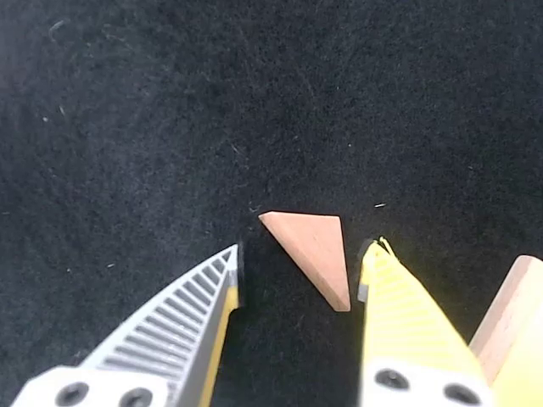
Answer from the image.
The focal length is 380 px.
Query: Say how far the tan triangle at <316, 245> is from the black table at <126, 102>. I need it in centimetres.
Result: They're about 10.2 centimetres apart.
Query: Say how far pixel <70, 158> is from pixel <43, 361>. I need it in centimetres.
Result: They're about 8.5 centimetres apart.
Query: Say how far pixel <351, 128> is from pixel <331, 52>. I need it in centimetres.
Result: They're about 3.5 centimetres apart.
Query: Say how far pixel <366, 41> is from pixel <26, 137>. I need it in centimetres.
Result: They're about 15.3 centimetres apart.
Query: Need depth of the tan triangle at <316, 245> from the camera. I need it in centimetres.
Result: I'd say 16.0 centimetres.
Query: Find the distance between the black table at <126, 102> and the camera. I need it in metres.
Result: That's 0.166 metres.
